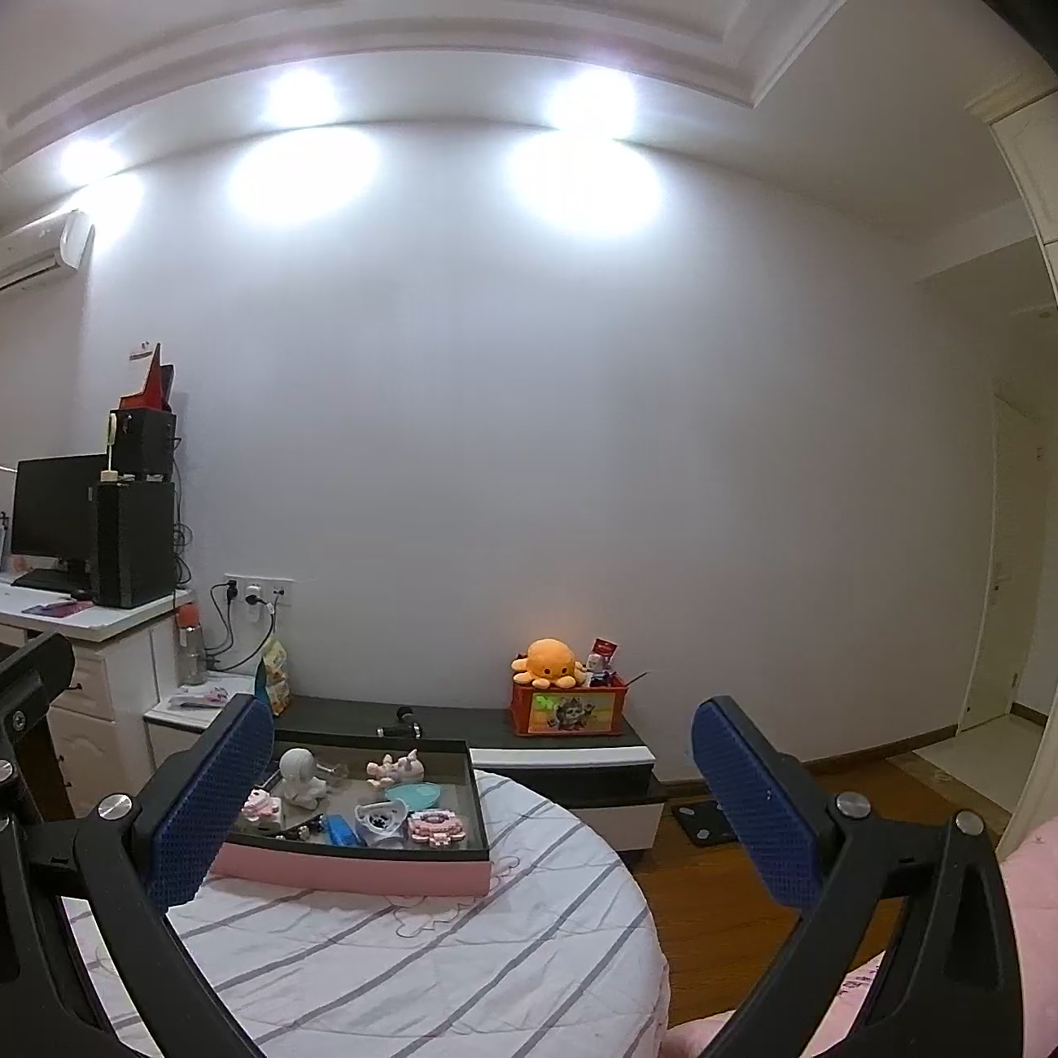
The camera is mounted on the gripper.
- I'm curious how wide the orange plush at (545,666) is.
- Just about 18.6 centimeters.
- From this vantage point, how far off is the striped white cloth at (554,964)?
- The striped white cloth at (554,964) sits about 30.6 centimeters away.
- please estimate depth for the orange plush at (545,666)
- Around 139.8 centimeters.
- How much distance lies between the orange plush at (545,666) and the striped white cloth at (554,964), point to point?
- Estimated: 109.9 centimeters.
